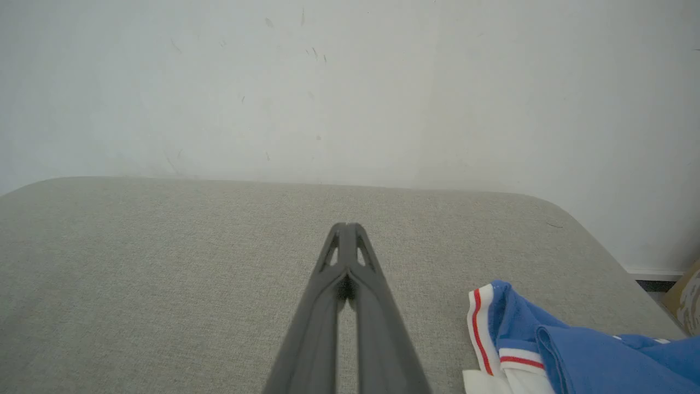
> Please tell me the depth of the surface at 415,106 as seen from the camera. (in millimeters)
I'd estimate 535 millimeters.
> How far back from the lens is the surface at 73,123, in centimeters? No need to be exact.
65 centimeters from the camera.
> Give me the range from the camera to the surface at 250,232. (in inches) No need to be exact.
It's roughly 14 inches from the lens.
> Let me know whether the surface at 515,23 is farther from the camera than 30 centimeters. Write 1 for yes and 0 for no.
1
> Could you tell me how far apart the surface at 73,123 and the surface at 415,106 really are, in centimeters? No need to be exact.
Somewhere around 84 centimeters.
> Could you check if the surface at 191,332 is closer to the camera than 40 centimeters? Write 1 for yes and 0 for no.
1
